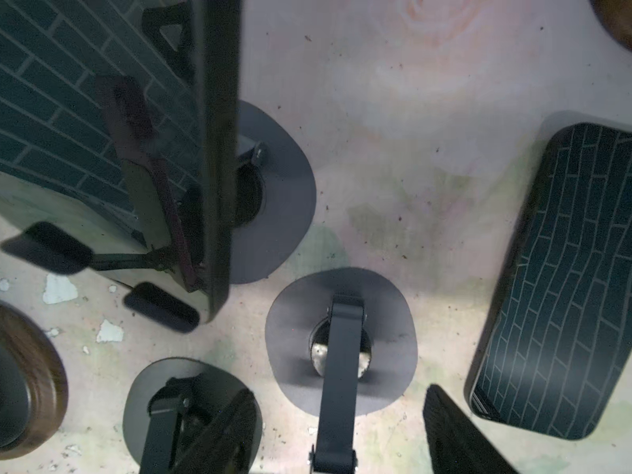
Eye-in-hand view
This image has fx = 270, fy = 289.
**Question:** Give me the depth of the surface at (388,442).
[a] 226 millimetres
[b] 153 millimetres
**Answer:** b

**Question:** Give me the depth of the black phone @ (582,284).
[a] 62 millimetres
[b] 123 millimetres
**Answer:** b

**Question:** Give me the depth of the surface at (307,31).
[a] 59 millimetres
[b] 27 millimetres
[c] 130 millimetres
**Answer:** c

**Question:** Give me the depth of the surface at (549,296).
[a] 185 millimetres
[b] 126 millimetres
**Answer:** b

